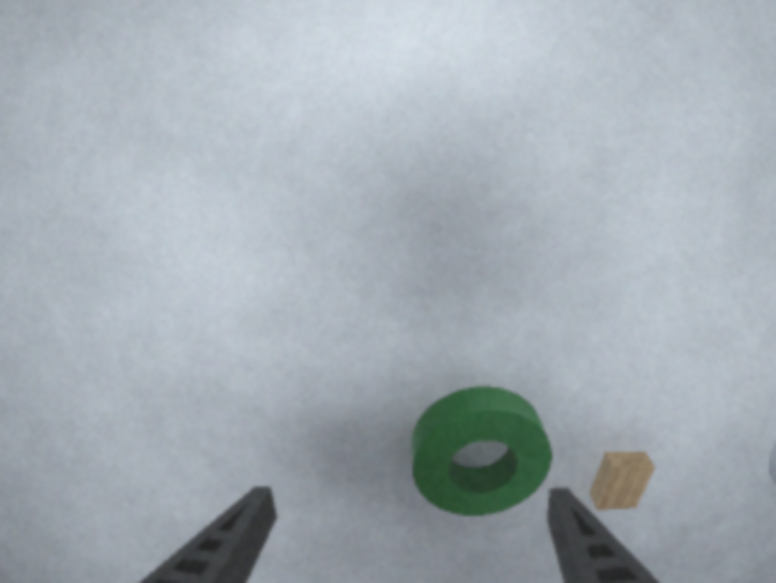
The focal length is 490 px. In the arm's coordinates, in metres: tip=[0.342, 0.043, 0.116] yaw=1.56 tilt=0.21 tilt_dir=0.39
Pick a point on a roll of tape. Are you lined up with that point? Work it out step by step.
Roll of tape: at (468, 425)
Spot straight below the gripper: (403, 314)
Error right in the picture ≈ 0.024 m
Error up in the picture ≈ -0.044 m
Picture right, in the arm's axes = (cos(yaw), sin(yaw)) = (cos(1.56), sin(1.56)) = (0.011, 1.000)
Picture up, in the arm's axes = (-sin(yaw), cos(yaw)) = (-1.000, 0.011)
Move = error right × picture right + error up × picture up = 0.024 × (0.011, 1.000) + (-0.044) × (-1.000, 0.011) = (0.044, 0.024) m
Target = tip + move = (0.342, 0.043) + (0.044, 0.024) = (0.386, 0.067) m
Length of the move = √(0.044² + 0.024²) = 0.050 m
Lined up (within 0.02 m)? 0.050 ≥ 0.02, so no
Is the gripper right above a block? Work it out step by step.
Block: at (620, 480)
Spot straight below the gripper: (403, 314)
Error right in the picture ≈ 0.106 m
Error up in the picture ≈ -0.093 m
Picture right, in the arm's axes = (cos(yaw), sin(yaw)) = (cos(1.56), sin(1.56)) = (0.011, 1.000)
Picture up, in the arm's axes = (-sin(yaw), cos(yaw)) = (-1.000, 0.011)
Move = error right × picture right + error up × picture up = 0.106 × (0.011, 1.000) + (-0.093) × (-1.000, 0.011) = (0.094, 0.105) m
Target = tip + move = (0.342, 0.043) + (0.094, 0.105) = (0.436, 0.148) m
Length of the move = √(0.094² + 0.105²) = 0.141 m
Lined up (within 0.02 m)? 0.141 ≥ 0.02, so no
